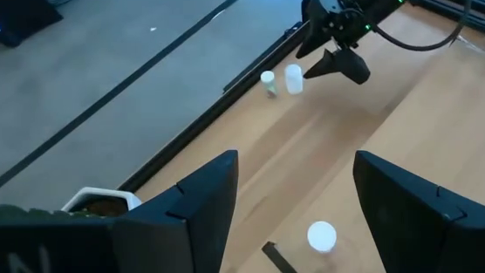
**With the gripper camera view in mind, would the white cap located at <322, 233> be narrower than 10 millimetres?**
No.

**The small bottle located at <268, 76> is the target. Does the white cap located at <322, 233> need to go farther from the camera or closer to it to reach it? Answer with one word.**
Farther.

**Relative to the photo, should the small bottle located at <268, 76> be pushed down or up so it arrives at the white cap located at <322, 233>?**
Down.

